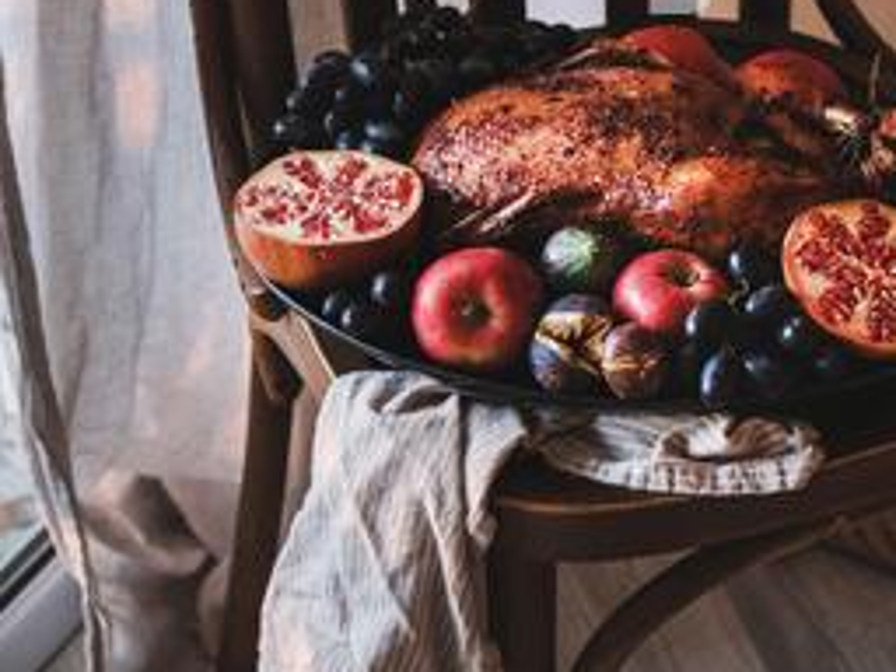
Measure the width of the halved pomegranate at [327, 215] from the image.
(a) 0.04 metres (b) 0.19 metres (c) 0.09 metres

(c) 0.09 metres

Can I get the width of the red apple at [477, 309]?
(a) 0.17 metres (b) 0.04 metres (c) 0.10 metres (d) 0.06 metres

(d) 0.06 metres

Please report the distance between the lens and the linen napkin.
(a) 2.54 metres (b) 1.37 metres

(b) 1.37 metres

